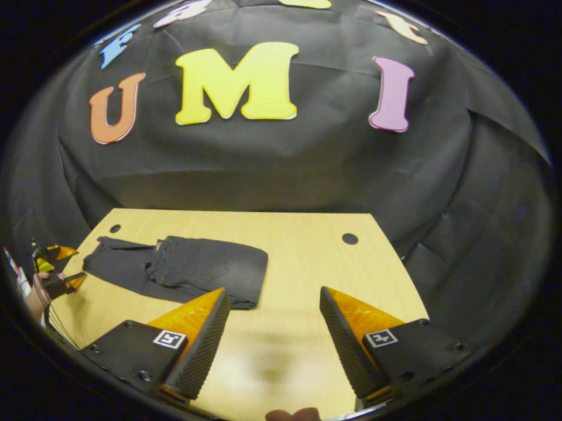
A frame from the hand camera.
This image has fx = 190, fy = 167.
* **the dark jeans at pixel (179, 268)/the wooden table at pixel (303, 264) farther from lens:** the wooden table
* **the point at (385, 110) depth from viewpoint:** 45.2cm
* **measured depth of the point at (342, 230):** 63.1cm
